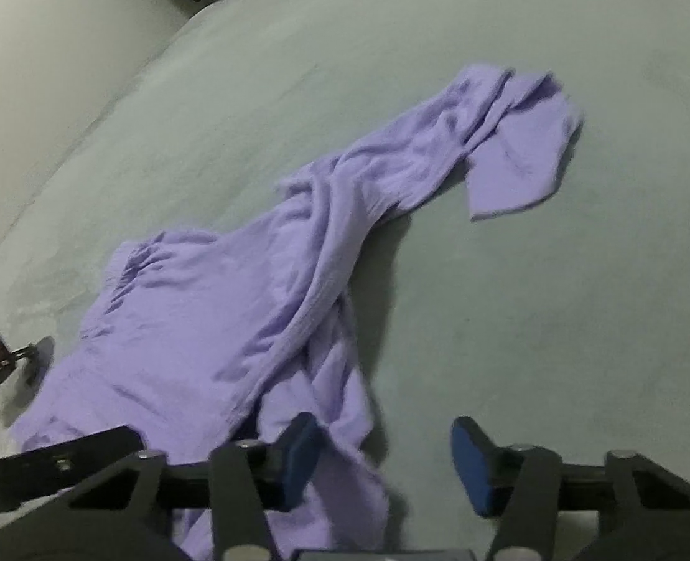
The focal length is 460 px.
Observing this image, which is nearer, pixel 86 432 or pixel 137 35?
pixel 86 432

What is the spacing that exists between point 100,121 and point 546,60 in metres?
1.192

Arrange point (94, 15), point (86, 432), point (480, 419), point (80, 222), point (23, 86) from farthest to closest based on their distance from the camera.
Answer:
point (94, 15), point (23, 86), point (80, 222), point (86, 432), point (480, 419)

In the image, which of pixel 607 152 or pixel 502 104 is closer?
pixel 607 152

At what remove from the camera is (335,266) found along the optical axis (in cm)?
22.1

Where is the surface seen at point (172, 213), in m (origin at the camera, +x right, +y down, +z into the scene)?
(-0.170, -0.067, 0.433)

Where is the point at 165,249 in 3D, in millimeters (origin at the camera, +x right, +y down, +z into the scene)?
(-152, -27, 372)

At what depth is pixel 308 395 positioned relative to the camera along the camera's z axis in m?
0.192

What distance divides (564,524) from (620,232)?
135mm

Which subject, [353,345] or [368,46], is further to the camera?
[368,46]

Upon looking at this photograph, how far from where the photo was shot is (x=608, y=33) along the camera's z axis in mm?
292

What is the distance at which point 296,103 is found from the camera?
1.475 feet

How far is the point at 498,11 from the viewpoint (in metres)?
0.394

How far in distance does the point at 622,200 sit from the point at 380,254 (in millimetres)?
132

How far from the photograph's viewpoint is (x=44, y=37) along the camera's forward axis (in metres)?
1.575

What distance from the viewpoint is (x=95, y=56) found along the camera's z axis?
70.70 inches

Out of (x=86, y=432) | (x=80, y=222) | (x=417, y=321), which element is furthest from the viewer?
(x=80, y=222)

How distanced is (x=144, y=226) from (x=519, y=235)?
380mm

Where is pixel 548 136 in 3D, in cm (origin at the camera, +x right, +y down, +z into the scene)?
(11.5, -8.5, 24.0)

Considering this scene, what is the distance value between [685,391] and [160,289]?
34.5 centimetres

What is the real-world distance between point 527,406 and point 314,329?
0.102 metres

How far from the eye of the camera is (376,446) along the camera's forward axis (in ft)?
0.608

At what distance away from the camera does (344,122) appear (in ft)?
1.225
